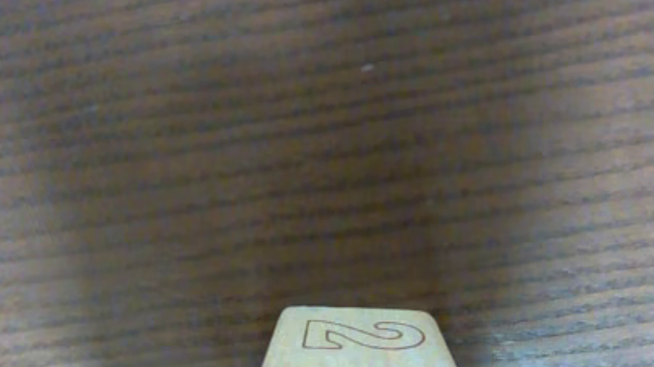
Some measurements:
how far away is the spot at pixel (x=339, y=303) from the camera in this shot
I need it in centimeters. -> 9.9 centimeters, roughly.
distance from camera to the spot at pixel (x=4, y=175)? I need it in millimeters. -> Maybe 99 millimeters.
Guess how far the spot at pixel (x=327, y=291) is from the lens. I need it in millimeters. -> Its depth is about 99 millimeters.
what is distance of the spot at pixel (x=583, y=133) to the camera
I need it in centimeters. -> The spot at pixel (x=583, y=133) sits about 9.5 centimeters away.
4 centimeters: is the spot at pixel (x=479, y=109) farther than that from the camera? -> yes
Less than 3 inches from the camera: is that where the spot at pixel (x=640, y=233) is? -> no
